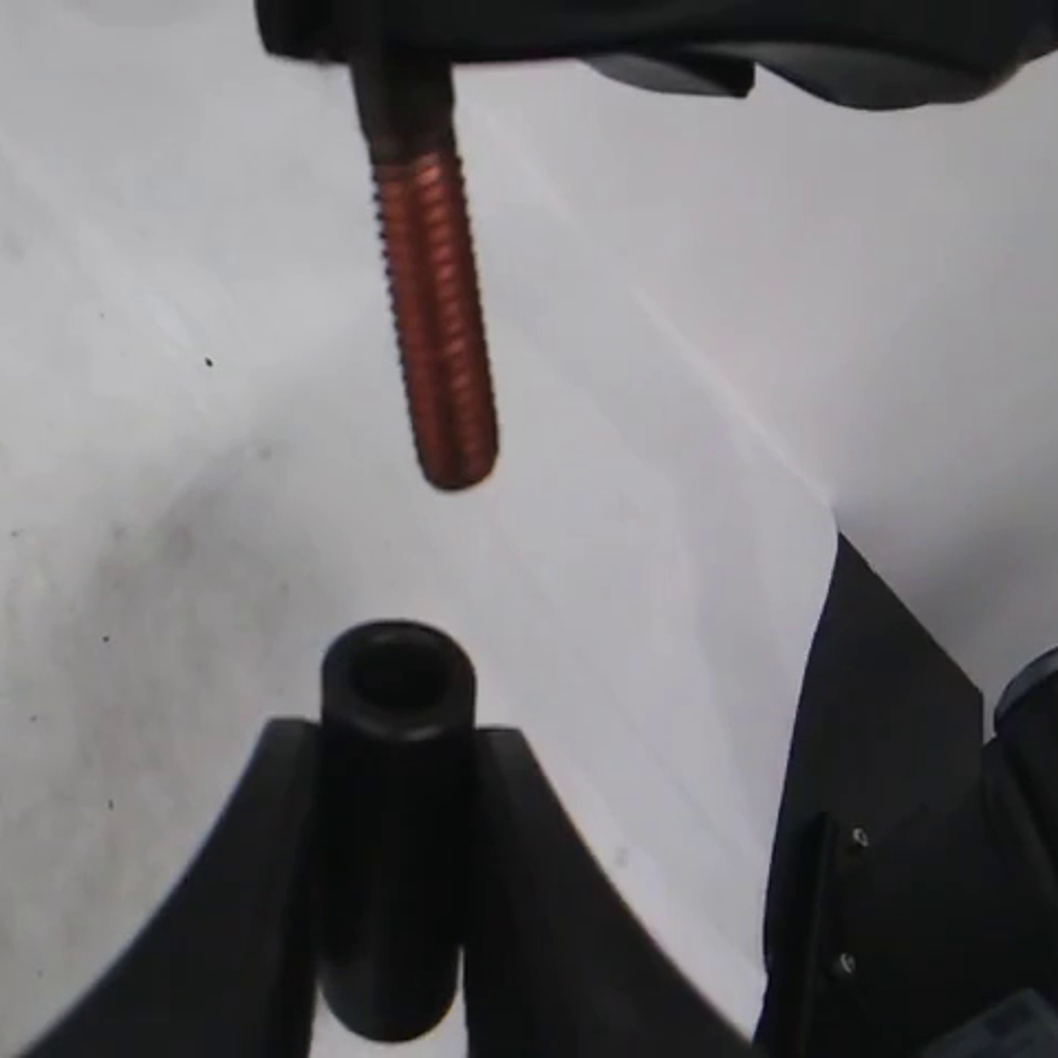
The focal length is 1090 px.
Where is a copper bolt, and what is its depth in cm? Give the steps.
Pixel: (404, 93)
Edges: (398, 58), (471, 486)
Apparent span = sqrt((471 - 398)^2 + (486 - 58)^2) = 434 px
Actual span ≈ 3.6 cm
Distance = focal length * actual span / apparent span = 1090 * 3.6 / 434 = 9.0 cm
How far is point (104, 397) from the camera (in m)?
0.383
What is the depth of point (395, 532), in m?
0.418
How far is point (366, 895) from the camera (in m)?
0.105
